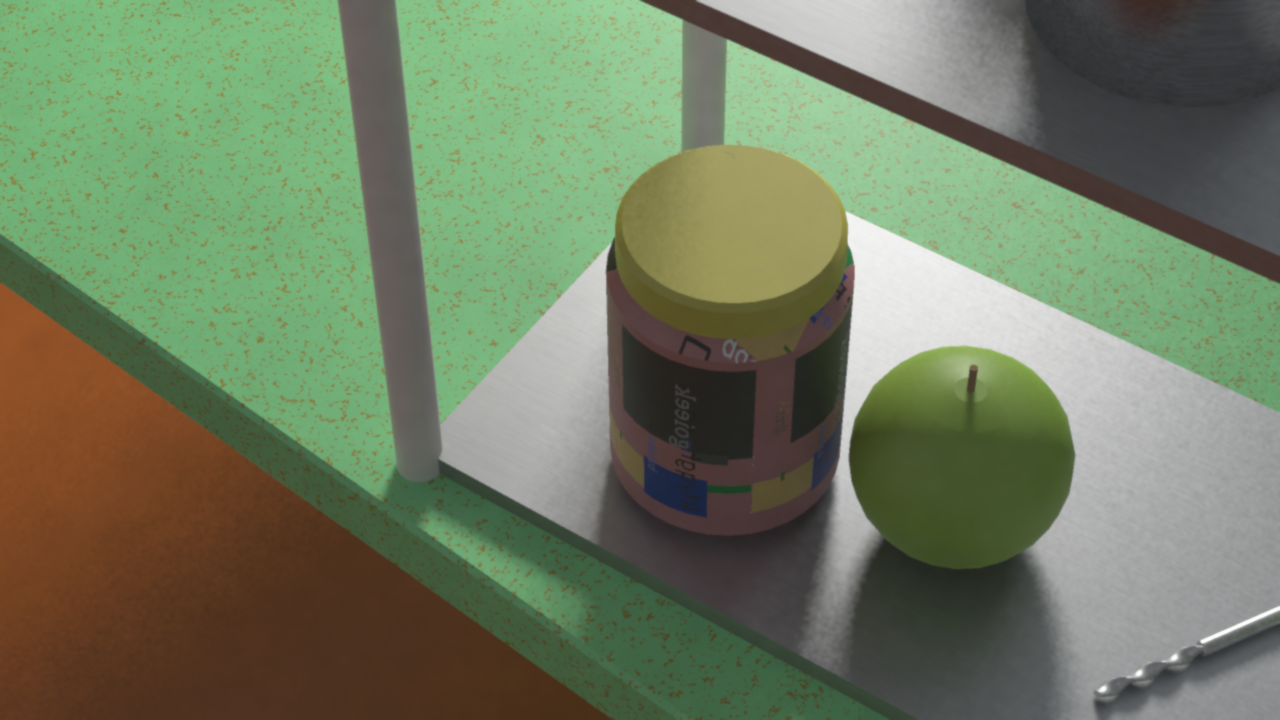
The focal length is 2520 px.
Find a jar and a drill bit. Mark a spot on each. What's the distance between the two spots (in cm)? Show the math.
Jar: pixel (728, 338), depth ≈ 71.9 cm
Drill bit: pixel (1193, 651), depth ≈ 75.7 cm
Gap across the image ≈ 16.9 cm
Depth gap = 75.7 − 71.9 = 3.8 cm
Total distance = √(gap across the image² + depth gap²) = √(16.9² + 3.8²) = 17.3 cm
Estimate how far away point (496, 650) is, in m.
1.504
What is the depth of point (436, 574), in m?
0.813
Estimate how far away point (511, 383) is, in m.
0.833
